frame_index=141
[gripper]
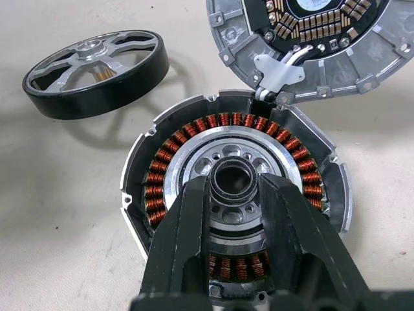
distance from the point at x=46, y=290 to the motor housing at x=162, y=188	71 mm
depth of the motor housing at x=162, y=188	109 mm
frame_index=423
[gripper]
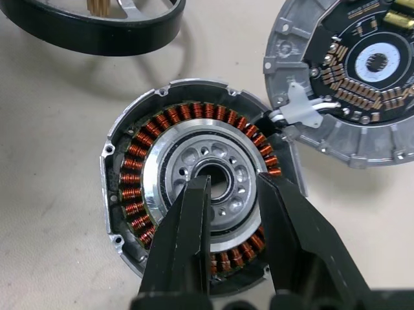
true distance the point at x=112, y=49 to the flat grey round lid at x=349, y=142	112 mm
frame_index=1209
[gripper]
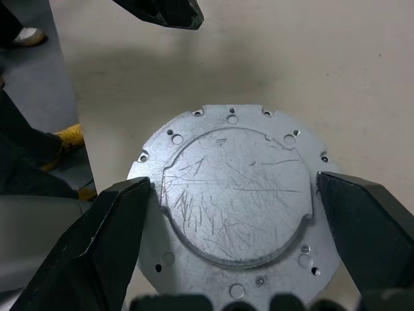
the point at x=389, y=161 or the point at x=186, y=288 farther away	The point at x=389, y=161
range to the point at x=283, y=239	85 mm
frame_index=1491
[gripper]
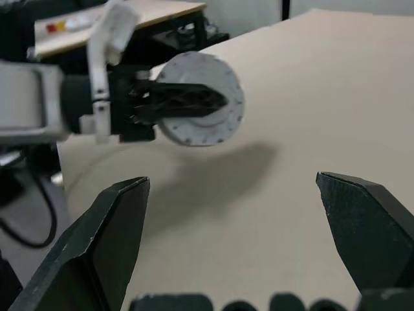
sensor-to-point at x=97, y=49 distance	197 mm
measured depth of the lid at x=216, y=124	236 mm
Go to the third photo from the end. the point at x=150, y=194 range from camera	98 mm
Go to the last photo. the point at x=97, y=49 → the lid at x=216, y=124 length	116 mm
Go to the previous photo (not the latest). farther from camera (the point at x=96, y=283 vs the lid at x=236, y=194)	The lid at x=236, y=194
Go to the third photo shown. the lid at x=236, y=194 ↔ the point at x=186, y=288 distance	36 mm
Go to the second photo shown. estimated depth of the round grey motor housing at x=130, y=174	100 mm
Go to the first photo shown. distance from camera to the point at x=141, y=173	115 mm
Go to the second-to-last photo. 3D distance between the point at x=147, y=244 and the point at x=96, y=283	31 mm
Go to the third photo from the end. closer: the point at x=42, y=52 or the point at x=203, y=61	The point at x=42, y=52
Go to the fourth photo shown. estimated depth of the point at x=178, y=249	211 mm
